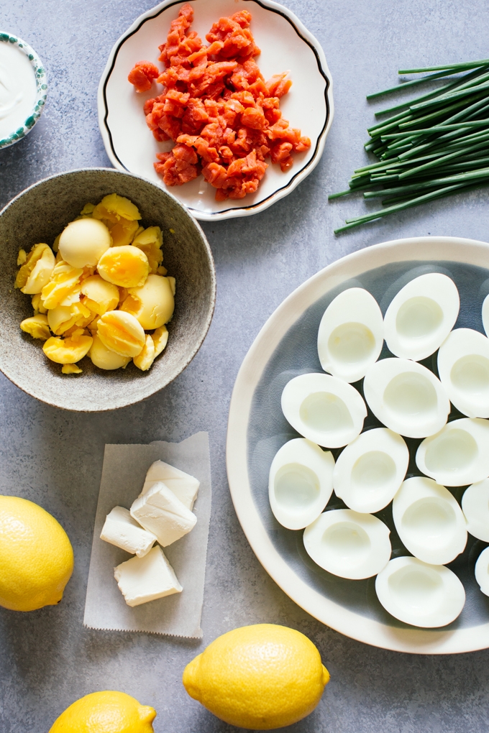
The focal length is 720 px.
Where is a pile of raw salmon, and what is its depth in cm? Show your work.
Location: (216, 108)
Edges: (180, 11), (250, 192)
Apparent size = √((250 − 180)² + (192 − 11)²) = 194 px
True size ≈ 12.6 cm
Depth = focal length × true size / apparent size = 720 × 12.6 / 194 = 46.8 cm
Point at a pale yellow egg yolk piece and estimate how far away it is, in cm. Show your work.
Location: (151, 302)
Edges: (139, 321), (167, 278)
Apparent size = √((167 − 139)² + (321 − 278)²) = 51 px
True size ≈ 3.2 cm
Depth = focal length × true size / apparent size = 720 × 3.2 / 51 = 45.2 cm
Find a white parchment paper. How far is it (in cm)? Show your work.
Location: (177, 552)
Edges: (141, 630), (161, 441)
Apparent size = √((161 − 141)² + (630 − 441)²) = 190 px
True size ≈ 12.7 cm
Depth = focal length × true size / apparent size = 720 × 12.7 / 190 = 48.1 cm
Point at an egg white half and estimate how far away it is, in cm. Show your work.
Location: (350, 334)
Edges: (341, 378), (360, 287)
Apparent size = √((360 − 341)² + (378 − 287)²) = 93 px
True size ≈ 5.8 cm
Depth = focal length × true size / apparent size = 720 × 5.8 / 93 = 44.9 cm
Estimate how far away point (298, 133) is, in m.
0.47
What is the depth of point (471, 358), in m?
0.46
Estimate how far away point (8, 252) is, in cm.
43.2
